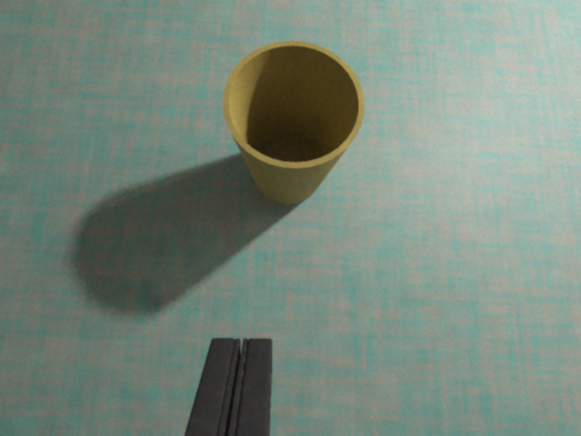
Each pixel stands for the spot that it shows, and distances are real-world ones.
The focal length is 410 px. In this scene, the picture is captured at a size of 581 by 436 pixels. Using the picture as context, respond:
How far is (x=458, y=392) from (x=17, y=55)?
0.395 m

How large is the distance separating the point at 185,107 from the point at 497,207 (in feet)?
0.783

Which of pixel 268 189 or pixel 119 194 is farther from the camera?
pixel 119 194

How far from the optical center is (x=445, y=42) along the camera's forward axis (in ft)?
1.068

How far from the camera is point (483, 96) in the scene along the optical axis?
1.031ft

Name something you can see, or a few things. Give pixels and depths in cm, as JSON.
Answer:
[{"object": "cup", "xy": [292, 115], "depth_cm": 26.5}]

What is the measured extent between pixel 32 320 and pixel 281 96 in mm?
213

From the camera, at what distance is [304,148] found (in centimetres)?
29.3

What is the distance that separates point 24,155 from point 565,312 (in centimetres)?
39.0

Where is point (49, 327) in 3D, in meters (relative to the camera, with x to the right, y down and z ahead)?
(-0.154, 0.070, 0.260)

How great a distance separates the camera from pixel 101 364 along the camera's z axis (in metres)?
0.255

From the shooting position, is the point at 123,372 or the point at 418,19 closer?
the point at 123,372

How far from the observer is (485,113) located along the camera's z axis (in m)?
0.311

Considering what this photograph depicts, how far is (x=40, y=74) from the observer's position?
0.999ft

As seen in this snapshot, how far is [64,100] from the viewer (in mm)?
300

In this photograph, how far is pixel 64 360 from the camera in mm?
255

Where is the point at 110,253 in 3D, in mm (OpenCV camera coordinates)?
(-121, 24, 273)

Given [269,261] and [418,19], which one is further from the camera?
[418,19]
